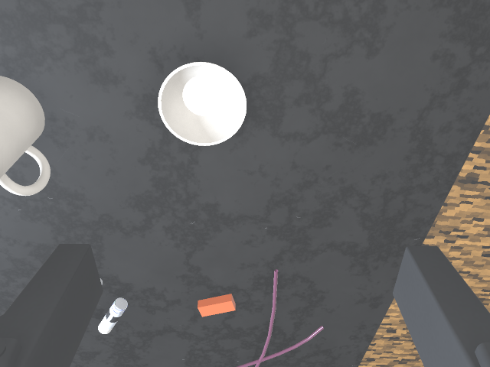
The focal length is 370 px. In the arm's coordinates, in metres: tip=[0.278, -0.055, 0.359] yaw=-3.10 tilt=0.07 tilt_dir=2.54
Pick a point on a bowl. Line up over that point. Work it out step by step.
Bowl: pixel (202, 103)
Where the gripper would land: (231, 29)
Gap right in the picture ≈ -0.032 m
Gap up in the picture ≈ -0.075 m
Picture right, in the arm's axes = (cos(yaw), sin(yaw)) = (cos(-3.10), sin(-3.10)) = (-0.999, -0.042)
Picture up, in the arm's axes = (-sin(yaw), cos(yaw)) = (0.042, -0.999)
Move = gap right × picture right + gap up × picture up = -0.032 × (-0.999, -0.042) + (-0.075) × (0.042, -0.999) = (0.029, 0.076) m
Goal = tip + move = (0.278, -0.055) + (0.029, 0.076) = (0.307, 0.021) m
Length of the move = √(0.029² + 0.076²) = 0.081 m
Lined up before the move (within 0.02 m)? 0.081 ≥ 0.02, so no
